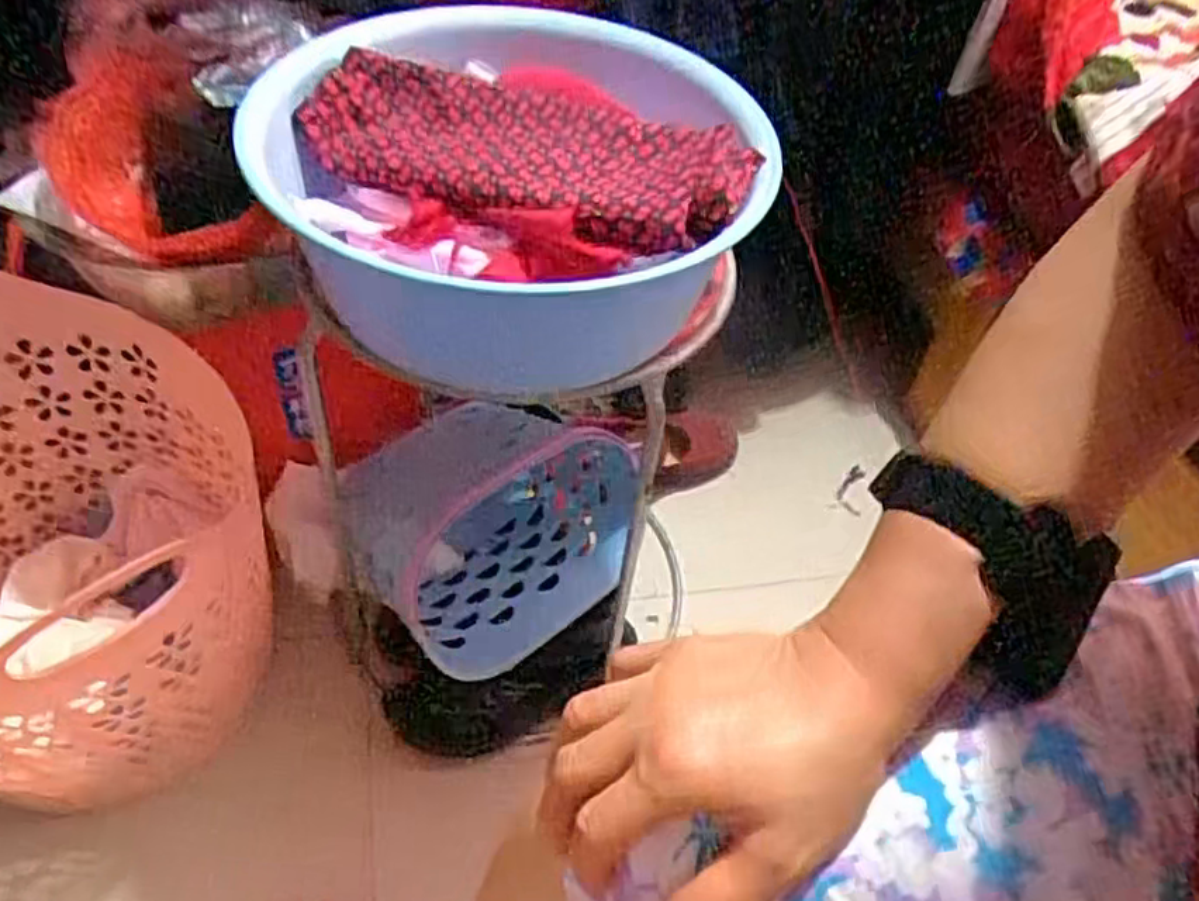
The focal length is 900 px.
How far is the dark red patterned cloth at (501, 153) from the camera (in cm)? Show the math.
Edge pixels: (299, 109), (741, 203)
Real size ≈ 25.1 cm
Size in pixels = √((741 - 299)² + (203 - 109)²) = 452 px
Depth = focal length · real size / size in pixels = 900 · 25.1 / 452 = 50.0 cm
